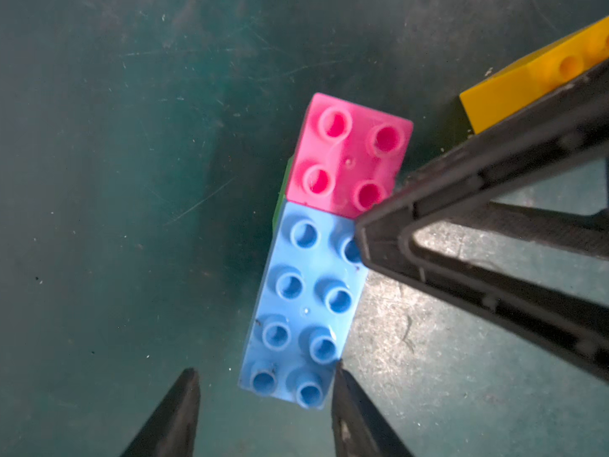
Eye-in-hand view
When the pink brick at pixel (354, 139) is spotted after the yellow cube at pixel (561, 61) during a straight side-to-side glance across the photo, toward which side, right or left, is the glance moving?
left
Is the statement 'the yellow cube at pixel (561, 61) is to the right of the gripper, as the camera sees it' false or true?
true
